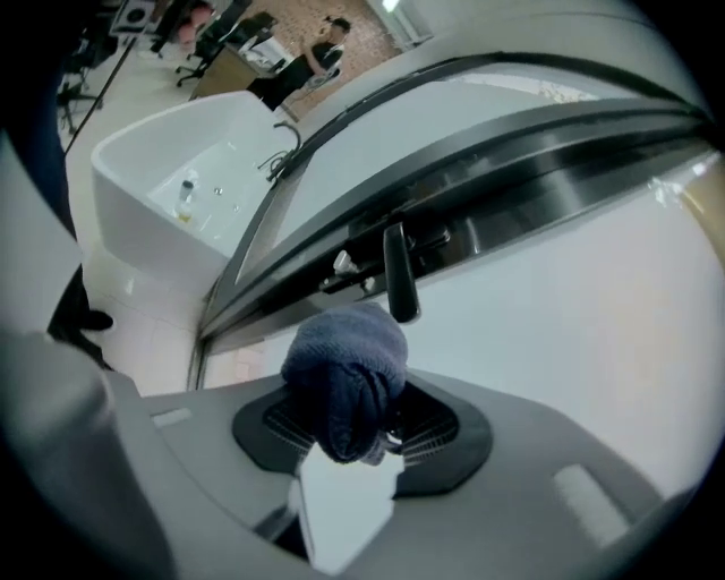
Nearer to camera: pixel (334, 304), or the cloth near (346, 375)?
That would be the cloth near (346, 375).

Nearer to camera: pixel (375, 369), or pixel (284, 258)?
That would be pixel (375, 369).

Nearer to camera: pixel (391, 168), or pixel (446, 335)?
That would be pixel (446, 335).

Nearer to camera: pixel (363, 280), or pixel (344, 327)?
That would be pixel (344, 327).

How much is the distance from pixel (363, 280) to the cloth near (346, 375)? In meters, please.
Somewhere around 0.175m.

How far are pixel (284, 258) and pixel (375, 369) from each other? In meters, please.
Looks like 0.303m.

